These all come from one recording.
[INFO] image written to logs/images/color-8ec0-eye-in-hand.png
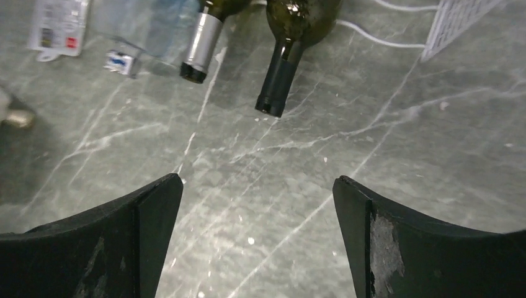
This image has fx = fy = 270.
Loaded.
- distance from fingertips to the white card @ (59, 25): 16 inches
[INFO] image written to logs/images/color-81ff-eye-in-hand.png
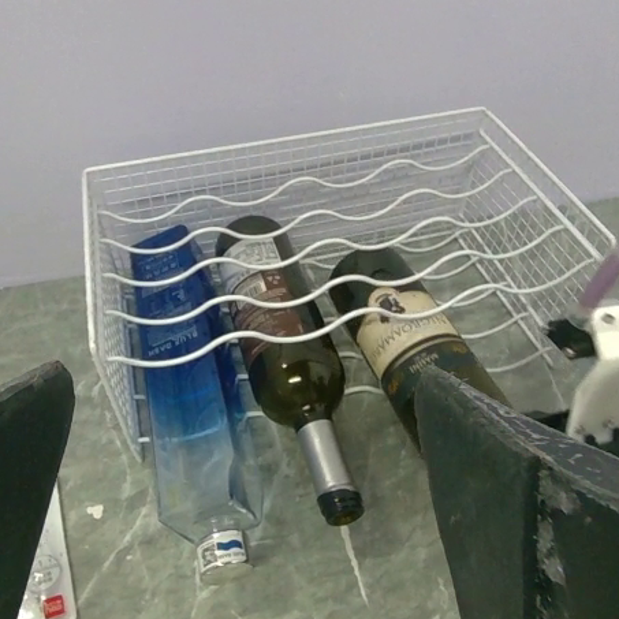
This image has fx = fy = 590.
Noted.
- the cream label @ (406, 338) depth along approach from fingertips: 7 inches
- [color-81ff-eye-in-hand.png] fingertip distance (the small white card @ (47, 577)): 13 inches
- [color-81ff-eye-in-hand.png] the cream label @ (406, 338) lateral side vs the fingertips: Right
